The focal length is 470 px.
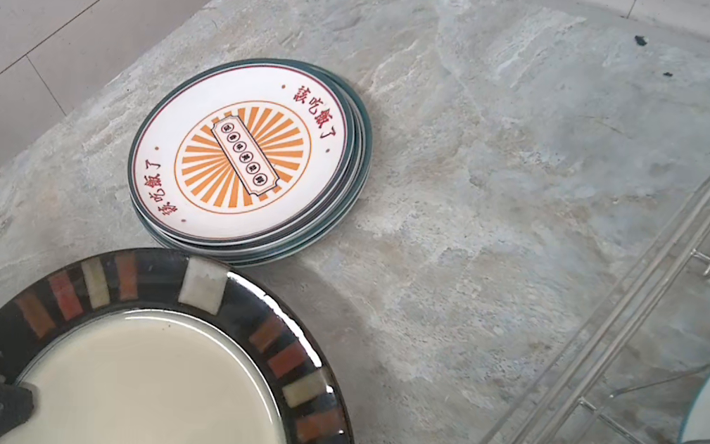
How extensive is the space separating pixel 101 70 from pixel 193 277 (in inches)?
15.87

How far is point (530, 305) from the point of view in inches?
13.25

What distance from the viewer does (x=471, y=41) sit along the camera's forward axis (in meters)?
0.478

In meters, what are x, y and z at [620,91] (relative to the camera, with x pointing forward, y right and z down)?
(0.434, 0.190, -0.090)

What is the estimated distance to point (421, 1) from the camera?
0.514 m

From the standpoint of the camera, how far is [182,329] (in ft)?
0.851

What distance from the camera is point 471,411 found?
0.982ft

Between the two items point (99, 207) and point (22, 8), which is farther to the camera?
point (22, 8)

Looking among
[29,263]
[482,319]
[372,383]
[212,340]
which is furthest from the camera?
[29,263]

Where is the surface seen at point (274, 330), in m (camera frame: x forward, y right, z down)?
(0.259, -0.046, 0.057)

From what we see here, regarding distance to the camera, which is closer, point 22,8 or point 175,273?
point 175,273

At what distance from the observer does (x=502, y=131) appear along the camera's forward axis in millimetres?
417

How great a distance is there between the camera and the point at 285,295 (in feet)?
1.116

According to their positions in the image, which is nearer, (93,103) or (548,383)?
(548,383)

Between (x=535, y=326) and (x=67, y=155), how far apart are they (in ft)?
1.397

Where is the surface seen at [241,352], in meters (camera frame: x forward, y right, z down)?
(0.258, -0.066, 0.070)

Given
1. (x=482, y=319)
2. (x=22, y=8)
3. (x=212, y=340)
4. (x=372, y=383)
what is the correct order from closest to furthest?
(x=212, y=340), (x=372, y=383), (x=482, y=319), (x=22, y=8)

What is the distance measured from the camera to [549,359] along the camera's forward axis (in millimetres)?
317

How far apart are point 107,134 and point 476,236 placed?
350 millimetres

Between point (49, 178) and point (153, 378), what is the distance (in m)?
0.280

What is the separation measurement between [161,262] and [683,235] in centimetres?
32.8

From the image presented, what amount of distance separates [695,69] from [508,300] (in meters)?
0.235

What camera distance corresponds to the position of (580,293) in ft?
1.121
